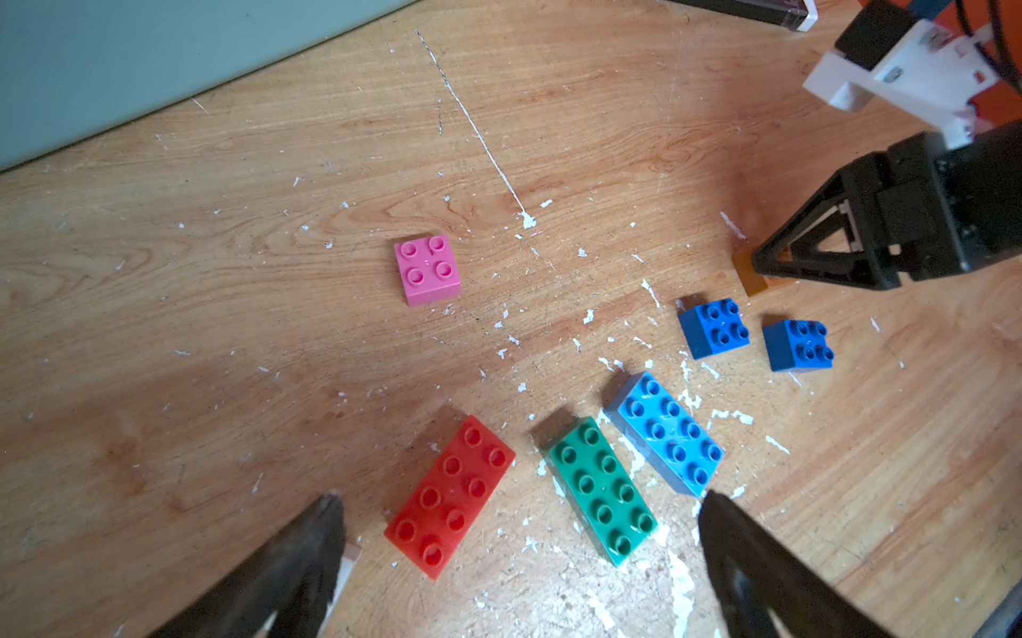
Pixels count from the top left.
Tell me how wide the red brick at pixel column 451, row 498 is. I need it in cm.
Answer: 3.2
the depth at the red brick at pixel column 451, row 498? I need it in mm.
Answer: 176
